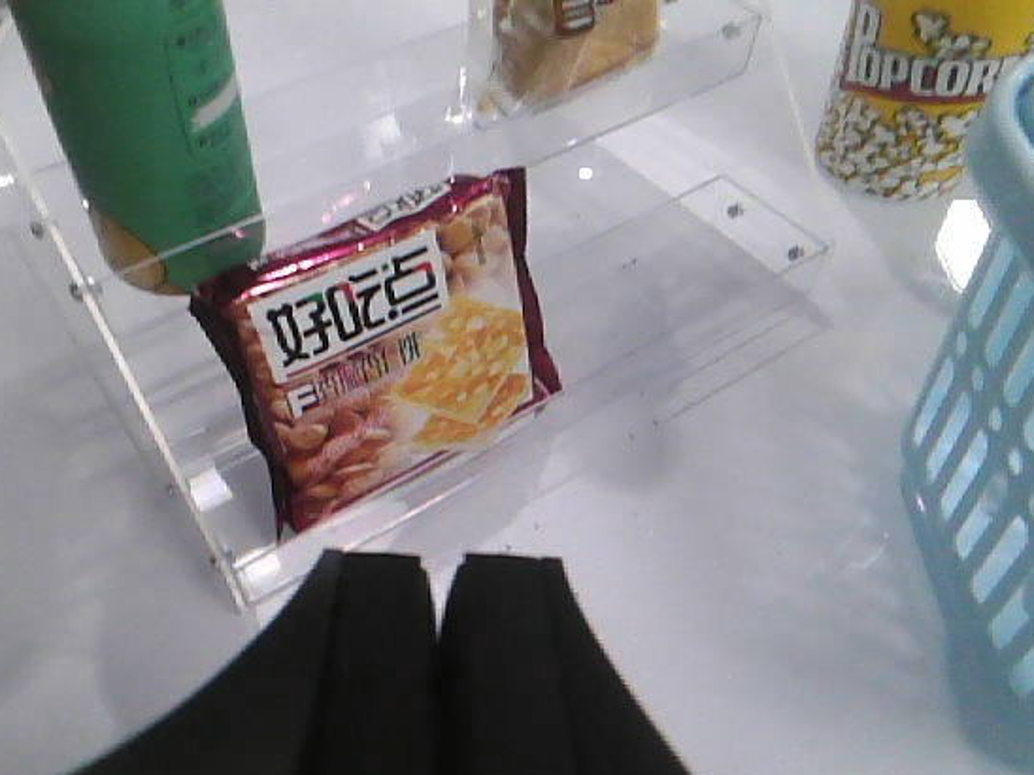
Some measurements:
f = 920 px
Query: The green bottle at (136, 74) is fixed in place; which horizontal direction should the popcorn cup at (921, 65) be shifted to reach it?
1) right
2) left
Result: 2
Query: depth relative to the camera, the green bottle at (136, 74) vs the popcorn cup at (921, 65): farther or closer?
1) farther
2) closer
Result: 2
Query: which way does the basket at (976, 428) need to move to get to the green bottle at (136, 74)? left or right?
1) left
2) right
Result: 1
